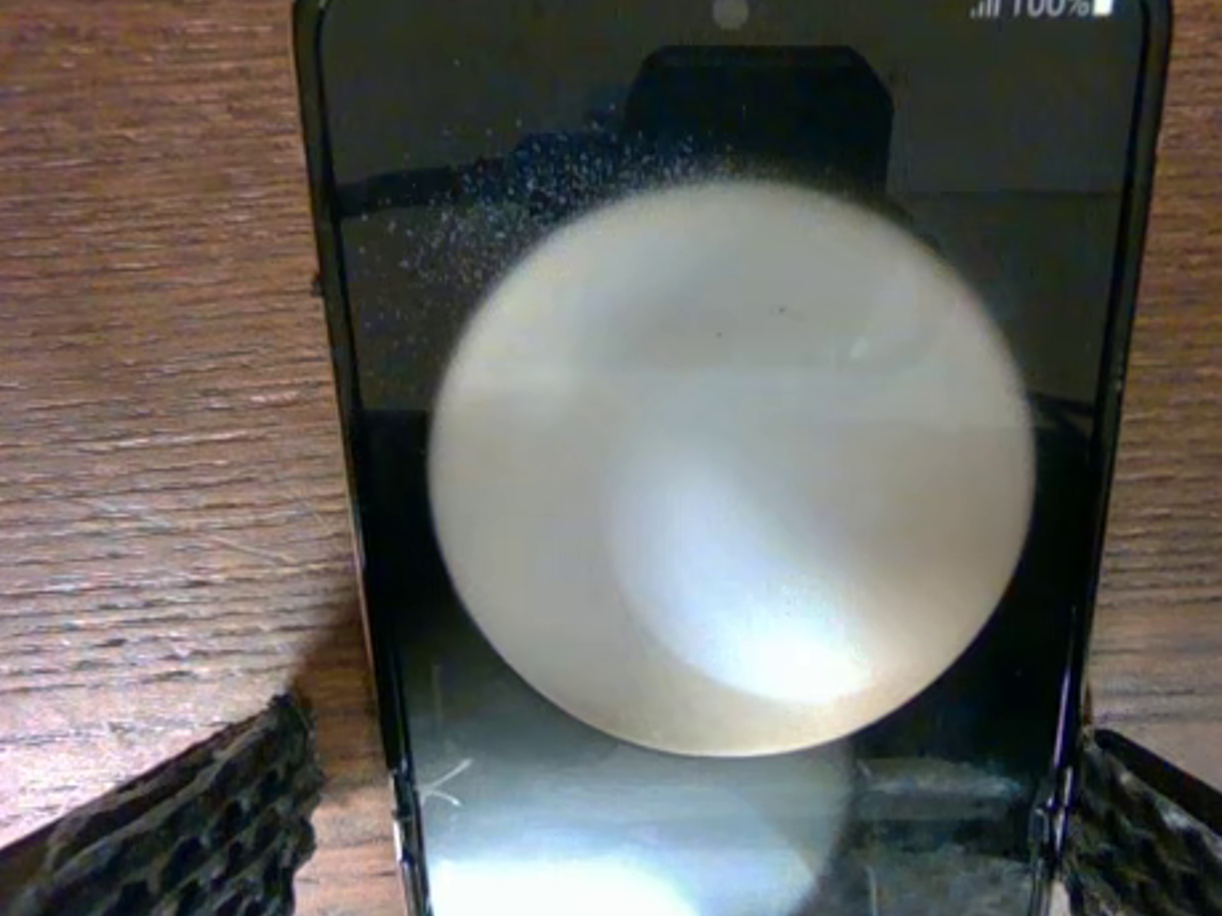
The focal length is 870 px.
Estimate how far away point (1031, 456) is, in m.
0.085
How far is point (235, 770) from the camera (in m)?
0.081
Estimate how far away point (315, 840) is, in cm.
10.1
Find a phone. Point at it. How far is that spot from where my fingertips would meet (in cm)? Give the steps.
Where the fingertips would meet: pixel (694, 770), depth ≈ 9.5 cm
Phone: pixel (520, 105), depth ≈ 7.6 cm
Ahead = object depth − fingertip depth = 7.6 − 9.5 = -1.9 cm
Right of the fingertips ≈ -1.5 cm
Down from the fingertips ≈ -6.6 cm
Total distance = √(ahead² + right² + down²) = √((-1.9)² + (-1.5)² + (-6.6)²) = 7.0 cm
